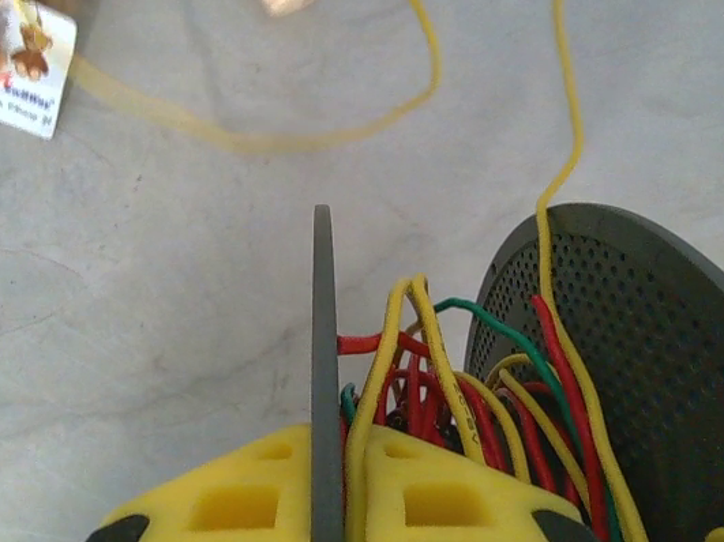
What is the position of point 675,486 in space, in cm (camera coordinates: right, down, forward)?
(6.3, 4.3, 11.2)

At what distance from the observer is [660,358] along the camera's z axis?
114mm

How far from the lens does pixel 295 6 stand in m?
0.26

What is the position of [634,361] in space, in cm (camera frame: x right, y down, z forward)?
(6.0, 2.0, 12.1)

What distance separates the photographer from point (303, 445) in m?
0.08

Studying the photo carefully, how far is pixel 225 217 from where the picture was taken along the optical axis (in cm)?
26.1

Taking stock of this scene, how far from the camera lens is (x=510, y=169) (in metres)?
0.31

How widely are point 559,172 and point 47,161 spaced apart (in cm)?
27.4

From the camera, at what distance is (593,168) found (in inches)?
12.86

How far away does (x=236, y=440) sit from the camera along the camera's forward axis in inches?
10.28

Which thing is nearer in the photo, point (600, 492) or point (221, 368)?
point (600, 492)

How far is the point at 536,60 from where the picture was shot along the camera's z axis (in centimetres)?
31.6

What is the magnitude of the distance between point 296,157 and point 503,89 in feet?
0.42

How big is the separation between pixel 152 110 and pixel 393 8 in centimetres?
14.1

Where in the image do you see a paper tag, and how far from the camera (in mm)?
(27, 60), 219 mm

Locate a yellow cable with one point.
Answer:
(381, 372)

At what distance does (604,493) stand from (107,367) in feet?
0.69

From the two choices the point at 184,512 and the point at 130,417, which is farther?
the point at 130,417

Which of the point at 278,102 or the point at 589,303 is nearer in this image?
the point at 589,303
